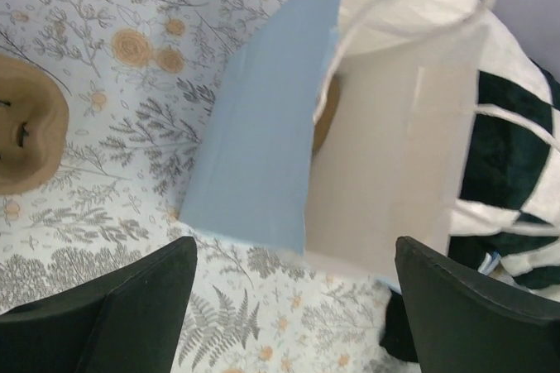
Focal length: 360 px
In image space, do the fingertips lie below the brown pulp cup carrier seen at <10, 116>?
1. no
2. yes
2. yes
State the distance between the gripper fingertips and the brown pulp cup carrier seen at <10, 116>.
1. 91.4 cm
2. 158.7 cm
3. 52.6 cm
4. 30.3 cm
4. 30.3 cm
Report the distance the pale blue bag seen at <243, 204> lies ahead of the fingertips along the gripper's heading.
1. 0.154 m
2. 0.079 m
2. 0.079 m
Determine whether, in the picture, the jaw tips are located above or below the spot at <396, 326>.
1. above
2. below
1. above
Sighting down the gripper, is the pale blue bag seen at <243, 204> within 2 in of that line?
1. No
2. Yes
1. No
